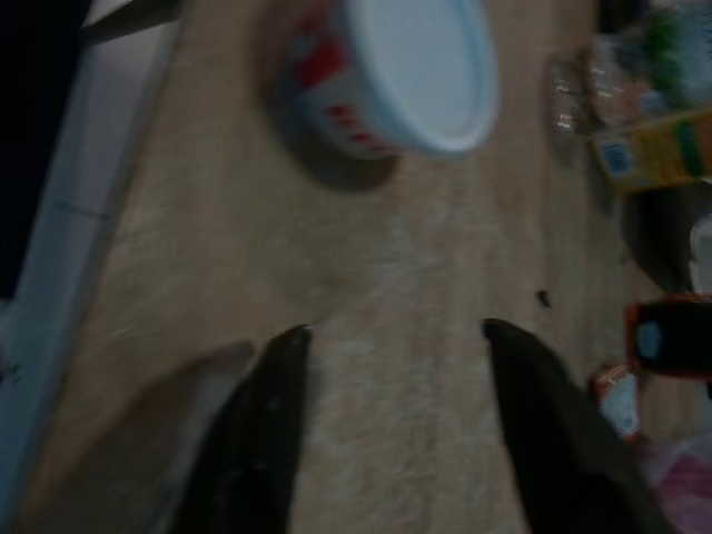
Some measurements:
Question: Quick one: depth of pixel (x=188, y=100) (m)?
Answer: ~0.12 m

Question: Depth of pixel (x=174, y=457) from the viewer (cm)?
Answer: ~11 cm

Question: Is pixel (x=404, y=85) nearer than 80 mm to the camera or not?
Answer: no

